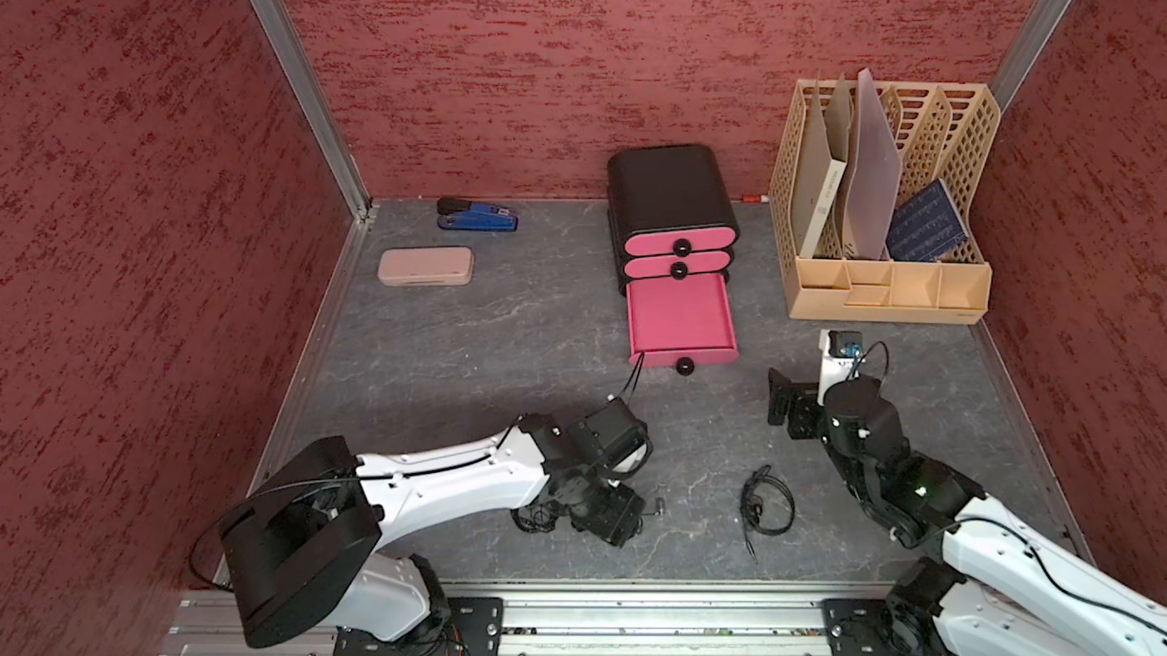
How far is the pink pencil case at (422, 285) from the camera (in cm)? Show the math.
Physical size ~ 14.8 cm
Opposite edges: (381, 285), (462, 285)
Size in the image = 462 - 381 = 81 px
Focal length ~ 600 px
Depth = focal length * physical size / size in the image = 600 * 14.8 / 81 = 109.6 cm
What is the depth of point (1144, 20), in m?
0.78
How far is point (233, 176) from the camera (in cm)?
86.6
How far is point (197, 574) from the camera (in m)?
0.45
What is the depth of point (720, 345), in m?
1.01
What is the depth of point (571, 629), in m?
0.77
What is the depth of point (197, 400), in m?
0.80
